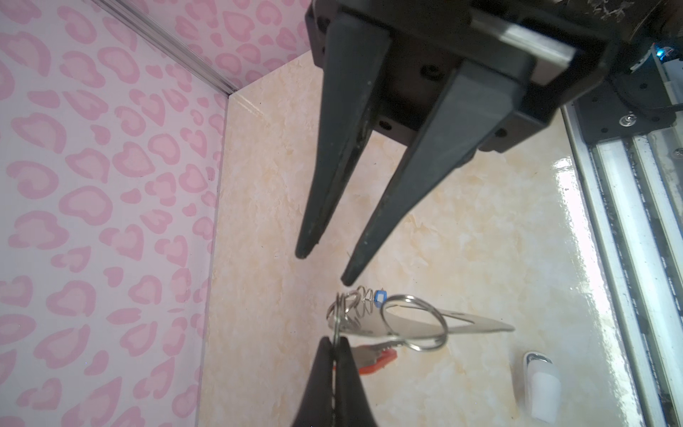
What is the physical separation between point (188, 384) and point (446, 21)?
745 millimetres

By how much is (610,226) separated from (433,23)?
36.2cm

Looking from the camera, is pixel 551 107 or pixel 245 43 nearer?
pixel 551 107

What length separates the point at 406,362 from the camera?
349mm

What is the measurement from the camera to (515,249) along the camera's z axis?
0.312m

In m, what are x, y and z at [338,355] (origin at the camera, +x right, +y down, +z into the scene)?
(0.002, 0.045, 0.081)

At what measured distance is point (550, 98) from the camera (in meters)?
0.085

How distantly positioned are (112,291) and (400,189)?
0.612 meters

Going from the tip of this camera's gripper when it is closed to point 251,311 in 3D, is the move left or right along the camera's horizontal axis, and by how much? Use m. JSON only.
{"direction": "left", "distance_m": 0.172}

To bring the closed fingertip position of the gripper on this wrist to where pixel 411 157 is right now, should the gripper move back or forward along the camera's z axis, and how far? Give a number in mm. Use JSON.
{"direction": "back", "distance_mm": 17}

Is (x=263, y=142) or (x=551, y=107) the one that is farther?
(x=263, y=142)

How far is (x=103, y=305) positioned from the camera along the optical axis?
0.451m

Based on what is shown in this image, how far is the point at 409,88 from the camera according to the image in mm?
97

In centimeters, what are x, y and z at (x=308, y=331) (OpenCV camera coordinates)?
(-4.3, 20.2, 43.8)

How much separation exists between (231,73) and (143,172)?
1.228 ft

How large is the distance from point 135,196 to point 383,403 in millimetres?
605

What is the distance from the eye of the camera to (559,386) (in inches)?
9.52

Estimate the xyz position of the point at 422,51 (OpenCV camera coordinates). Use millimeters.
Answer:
(29, -48, 76)

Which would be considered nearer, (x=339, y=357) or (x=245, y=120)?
(x=339, y=357)

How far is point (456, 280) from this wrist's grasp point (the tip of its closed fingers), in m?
0.304

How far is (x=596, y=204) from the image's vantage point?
0.926 feet

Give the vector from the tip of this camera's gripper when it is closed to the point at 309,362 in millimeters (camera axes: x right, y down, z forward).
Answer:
(-39, 196, 331)

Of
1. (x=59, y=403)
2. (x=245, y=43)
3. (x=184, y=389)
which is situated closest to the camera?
(x=59, y=403)

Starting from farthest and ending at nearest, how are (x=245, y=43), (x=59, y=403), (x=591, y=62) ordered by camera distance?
(x=245, y=43)
(x=59, y=403)
(x=591, y=62)

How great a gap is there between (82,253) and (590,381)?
0.765m

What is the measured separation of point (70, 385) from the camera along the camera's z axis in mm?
404

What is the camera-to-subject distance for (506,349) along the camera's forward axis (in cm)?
29.7
